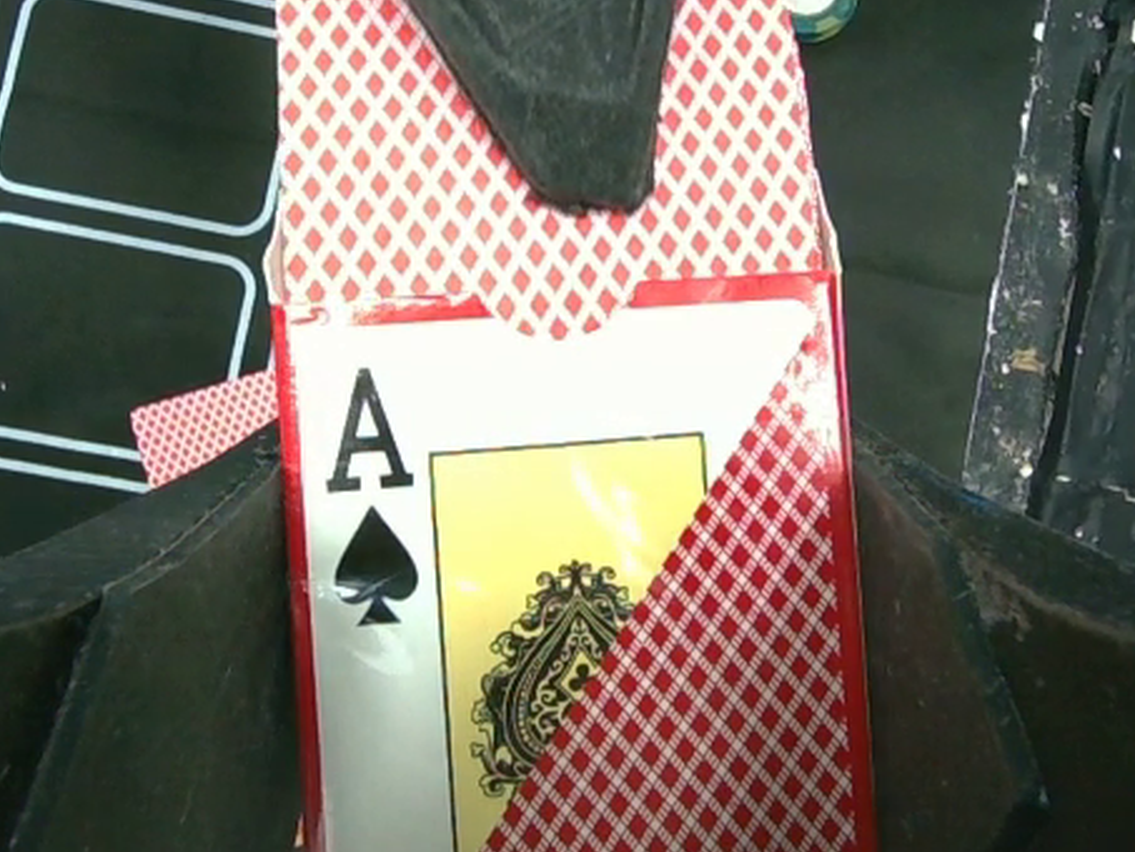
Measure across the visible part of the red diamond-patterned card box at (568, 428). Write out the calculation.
True size ~ 6.2 cm
Opposite edges: (283, 448), (843, 410)
Size in pixels = sqrt((843 - 283)**2 + (448 - 410)**2) = 561 px
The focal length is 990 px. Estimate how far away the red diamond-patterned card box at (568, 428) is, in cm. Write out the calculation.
Distance = focal length * true size / size in pixels = 990 * 6.2 / 561 = 10.9 cm
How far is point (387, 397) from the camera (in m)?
0.11
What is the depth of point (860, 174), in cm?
35.4
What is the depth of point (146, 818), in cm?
3.0
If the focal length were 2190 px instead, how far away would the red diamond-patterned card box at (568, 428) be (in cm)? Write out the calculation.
Distance = focal length * true size / size in pixels = 2190 * 6.2 / 561 = 24.2 cm
